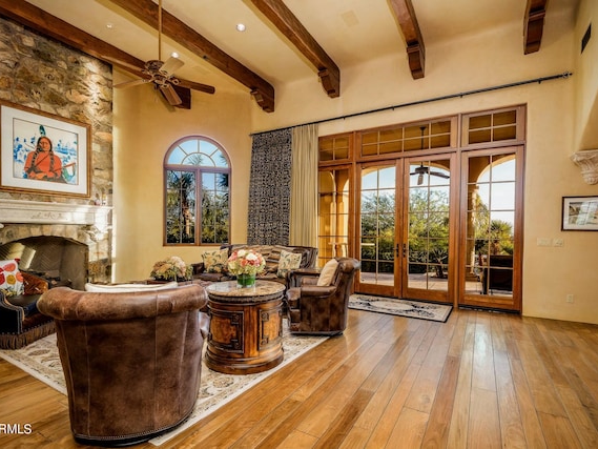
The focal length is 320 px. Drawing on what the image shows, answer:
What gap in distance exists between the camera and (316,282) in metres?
4.36

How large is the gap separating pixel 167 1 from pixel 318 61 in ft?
7.85

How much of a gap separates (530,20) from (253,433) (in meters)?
5.54

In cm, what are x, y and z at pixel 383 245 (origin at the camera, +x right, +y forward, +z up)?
(148, 574, -37)

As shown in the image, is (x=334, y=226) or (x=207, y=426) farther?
(x=334, y=226)

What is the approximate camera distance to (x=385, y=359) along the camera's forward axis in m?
3.06

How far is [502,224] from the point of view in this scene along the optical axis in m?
4.85

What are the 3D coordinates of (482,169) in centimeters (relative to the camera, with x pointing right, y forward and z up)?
(280, 499, 83)

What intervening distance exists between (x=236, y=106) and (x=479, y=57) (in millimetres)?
4680

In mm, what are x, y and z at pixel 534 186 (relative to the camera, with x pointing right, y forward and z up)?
(3293, 4596, 530)

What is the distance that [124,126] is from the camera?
6260mm

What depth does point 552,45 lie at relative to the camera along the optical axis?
4.53m

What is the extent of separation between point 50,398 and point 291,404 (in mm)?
1726

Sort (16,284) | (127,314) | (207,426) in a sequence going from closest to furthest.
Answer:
1. (127,314)
2. (207,426)
3. (16,284)

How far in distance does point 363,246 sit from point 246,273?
3.26m

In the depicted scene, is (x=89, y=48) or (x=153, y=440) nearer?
(x=153, y=440)

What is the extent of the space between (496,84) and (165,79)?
467 centimetres

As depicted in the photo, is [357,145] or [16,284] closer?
[16,284]

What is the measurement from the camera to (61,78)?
5.09m

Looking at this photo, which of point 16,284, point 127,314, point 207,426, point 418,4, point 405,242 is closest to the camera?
point 127,314

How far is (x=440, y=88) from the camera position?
5237 millimetres

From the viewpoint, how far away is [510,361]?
3.05 m

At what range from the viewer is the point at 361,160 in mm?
5908
